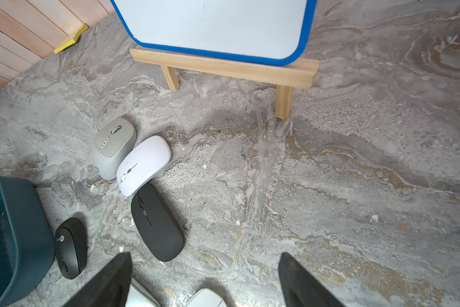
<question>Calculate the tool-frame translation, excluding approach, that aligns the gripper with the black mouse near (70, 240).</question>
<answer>left by 9.7 inches and down by 7.1 inches</answer>
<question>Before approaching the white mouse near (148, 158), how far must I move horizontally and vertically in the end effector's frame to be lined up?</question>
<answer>left by 3.7 inches and down by 1.6 inches</answer>
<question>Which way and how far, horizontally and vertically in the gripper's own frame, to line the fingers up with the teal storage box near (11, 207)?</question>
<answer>left by 14.5 inches and down by 5.6 inches</answer>
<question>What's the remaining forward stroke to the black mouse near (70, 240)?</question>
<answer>6.6 inches</answer>
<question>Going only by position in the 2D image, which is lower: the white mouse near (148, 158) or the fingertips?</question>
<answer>the fingertips</answer>
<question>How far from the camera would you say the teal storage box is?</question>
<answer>13.4 inches</answer>
